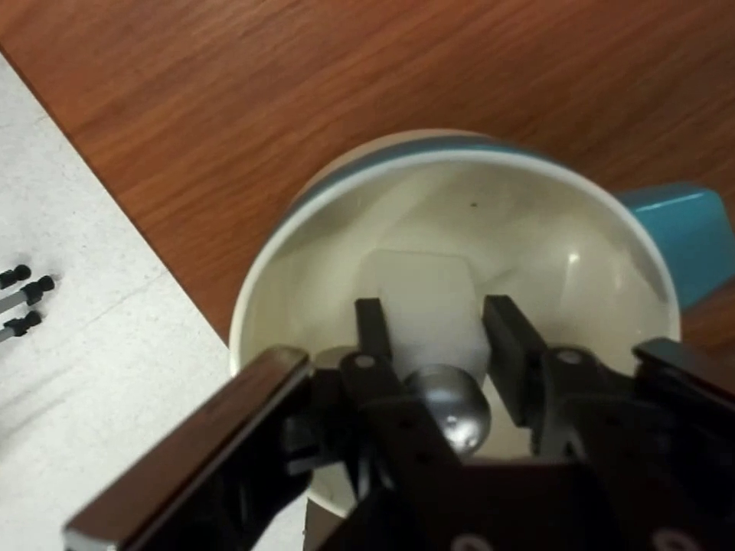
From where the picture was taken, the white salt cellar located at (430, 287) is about 17 centimeters away.
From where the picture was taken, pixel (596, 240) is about 17 centimeters away.
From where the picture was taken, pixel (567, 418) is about 11 centimeters away.
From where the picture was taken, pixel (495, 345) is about 16 centimeters away.
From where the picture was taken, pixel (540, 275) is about 18 centimeters away.
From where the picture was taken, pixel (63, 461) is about 121 centimeters away.
